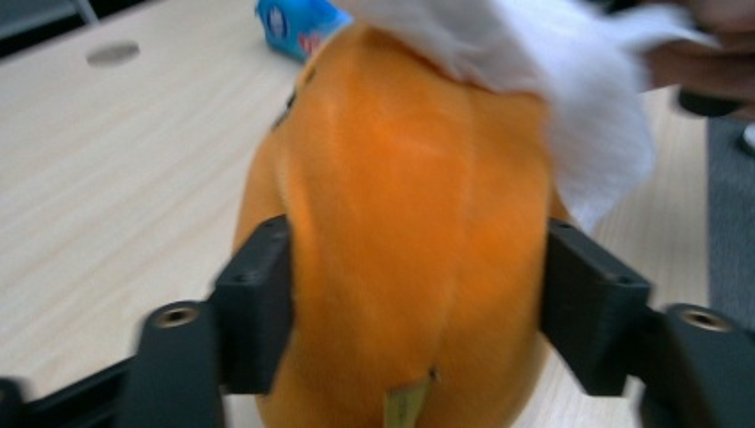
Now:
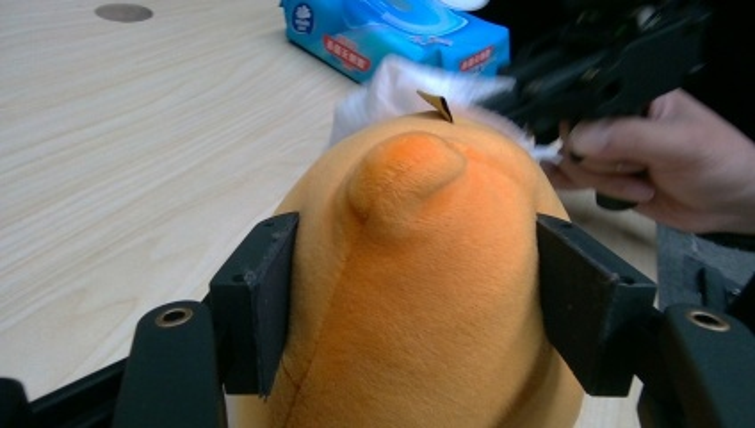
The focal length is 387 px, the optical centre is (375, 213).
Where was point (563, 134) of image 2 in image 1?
moved
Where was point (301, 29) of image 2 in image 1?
[278, 35]
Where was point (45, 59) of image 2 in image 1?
[41, 121]
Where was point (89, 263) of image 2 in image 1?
[70, 328]
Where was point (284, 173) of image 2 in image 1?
hidden
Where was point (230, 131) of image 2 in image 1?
[208, 162]
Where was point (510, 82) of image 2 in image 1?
moved
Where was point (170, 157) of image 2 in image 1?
[149, 202]
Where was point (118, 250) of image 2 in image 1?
[97, 311]
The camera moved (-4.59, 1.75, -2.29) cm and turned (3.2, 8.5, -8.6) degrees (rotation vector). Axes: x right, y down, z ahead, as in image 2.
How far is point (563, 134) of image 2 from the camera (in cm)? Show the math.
Match in image 1: it moved, so can't triangulate
Estimated depth ≈ 19.6 cm
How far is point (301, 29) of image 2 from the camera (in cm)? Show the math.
Match in image 1: (278, 35)
Lens distortion: small
Corrected for the turn = (278, 35) rotated by (-3.2, -8.5, 8.6) degrees = (245, 36)
Shift in x = 245 − 301 = -56 px
Pixels from centre = 245 − 375 = -130 px
Depth = (focal length × move right − pixels from centre × move ahead) / shift = (387 × (-4.59) − (-130) × (-2.29)) / (-56) = (-1776.33 − 297.7) / (-56) = -2074.03 / (-56) = 37.0 cm
